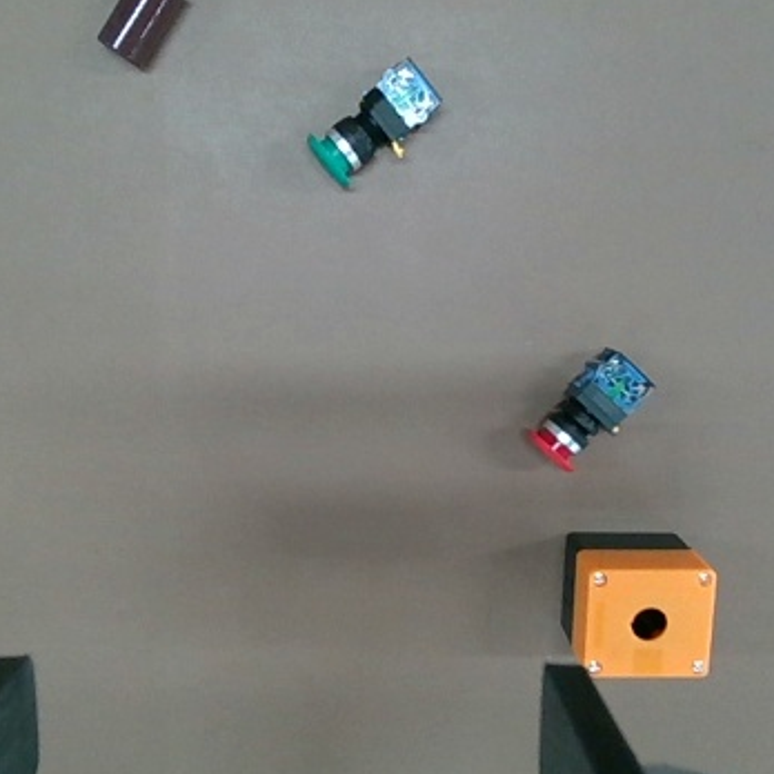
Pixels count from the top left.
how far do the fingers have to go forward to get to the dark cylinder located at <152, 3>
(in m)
approx. 0.367 metres

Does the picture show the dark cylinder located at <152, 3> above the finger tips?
yes

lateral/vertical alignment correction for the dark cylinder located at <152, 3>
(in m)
left by 0.103 metres, up by 0.232 metres

